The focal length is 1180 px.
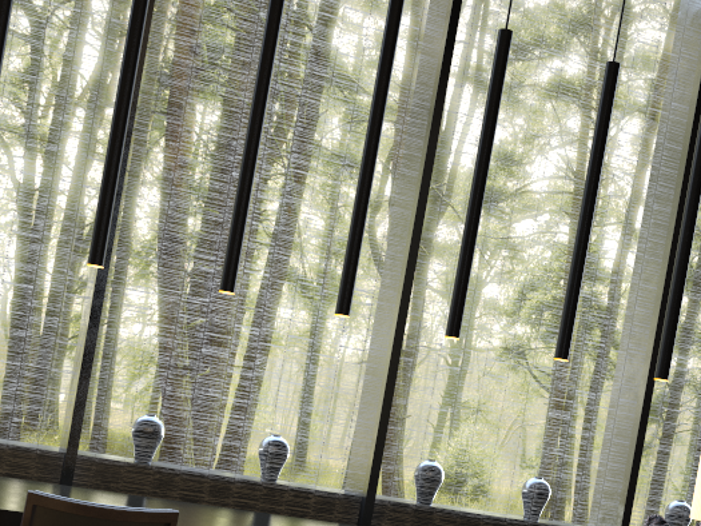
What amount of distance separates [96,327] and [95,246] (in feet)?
4.02

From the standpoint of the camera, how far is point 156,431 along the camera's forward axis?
5.65 m

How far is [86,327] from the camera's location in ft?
18.2

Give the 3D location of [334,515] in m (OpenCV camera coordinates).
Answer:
(-0.08, 1.27, 5.87)

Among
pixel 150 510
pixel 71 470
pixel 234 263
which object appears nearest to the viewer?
pixel 150 510

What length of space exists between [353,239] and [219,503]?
1.74 metres

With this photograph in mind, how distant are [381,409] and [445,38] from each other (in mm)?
1896

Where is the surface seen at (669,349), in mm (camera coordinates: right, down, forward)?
(1380, 371, 5105)

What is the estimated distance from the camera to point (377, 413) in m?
5.96

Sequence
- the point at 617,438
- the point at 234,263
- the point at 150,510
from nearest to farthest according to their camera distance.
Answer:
the point at 150,510, the point at 234,263, the point at 617,438

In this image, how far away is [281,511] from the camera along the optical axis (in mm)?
5782

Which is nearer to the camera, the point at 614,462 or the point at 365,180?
the point at 365,180

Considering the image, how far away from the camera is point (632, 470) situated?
6.36m

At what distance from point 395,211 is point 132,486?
6.23 ft

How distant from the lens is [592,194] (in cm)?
502

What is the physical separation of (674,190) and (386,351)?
190 centimetres

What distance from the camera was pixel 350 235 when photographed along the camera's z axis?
4.68 metres

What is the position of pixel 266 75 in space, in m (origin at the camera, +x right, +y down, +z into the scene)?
(-0.32, -0.70, 4.59)

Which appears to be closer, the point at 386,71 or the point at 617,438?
the point at 386,71

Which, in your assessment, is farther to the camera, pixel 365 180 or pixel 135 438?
pixel 135 438

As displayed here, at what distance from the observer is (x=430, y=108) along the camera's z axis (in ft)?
20.2

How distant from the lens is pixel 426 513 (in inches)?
237

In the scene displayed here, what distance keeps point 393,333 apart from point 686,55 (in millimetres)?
2300
